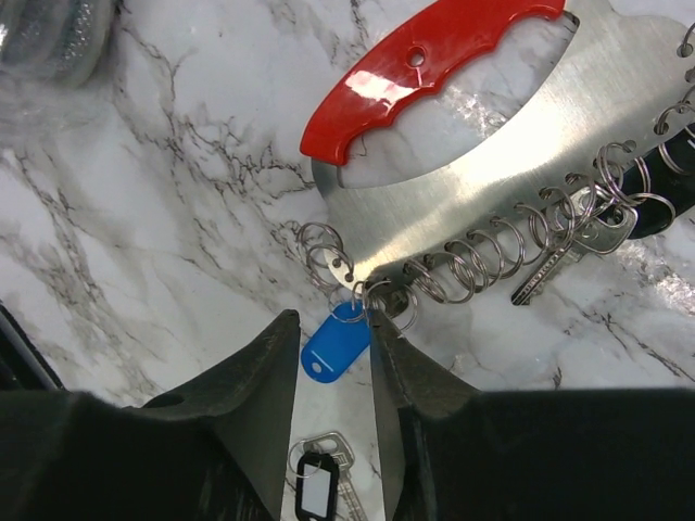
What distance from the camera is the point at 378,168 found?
18.2 cm

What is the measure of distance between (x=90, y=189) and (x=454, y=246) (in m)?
0.209

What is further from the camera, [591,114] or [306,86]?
[306,86]

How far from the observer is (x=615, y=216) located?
0.499 feet

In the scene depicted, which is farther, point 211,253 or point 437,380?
point 211,253

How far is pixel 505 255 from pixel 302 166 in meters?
0.096

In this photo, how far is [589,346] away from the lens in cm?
16.3

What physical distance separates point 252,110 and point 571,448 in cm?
19.9

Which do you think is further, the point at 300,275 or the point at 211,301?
the point at 211,301

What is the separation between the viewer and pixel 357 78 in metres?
0.172

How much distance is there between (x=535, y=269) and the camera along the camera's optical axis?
16.5cm

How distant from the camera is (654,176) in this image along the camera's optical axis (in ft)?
0.474

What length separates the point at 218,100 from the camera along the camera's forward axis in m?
0.205

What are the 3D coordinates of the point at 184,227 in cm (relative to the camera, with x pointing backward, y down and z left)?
(-22.4, -1.9, 8.8)

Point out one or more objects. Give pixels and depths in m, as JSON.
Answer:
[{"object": "blue-headed key tag", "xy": [336, 341], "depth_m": 0.197}, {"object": "silvery crescent plate", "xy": [489, 179], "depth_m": 0.166}]

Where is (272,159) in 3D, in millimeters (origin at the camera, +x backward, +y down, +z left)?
(-199, -49, 37)

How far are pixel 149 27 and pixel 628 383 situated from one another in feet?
0.886

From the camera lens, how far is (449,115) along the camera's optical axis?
0.553 feet
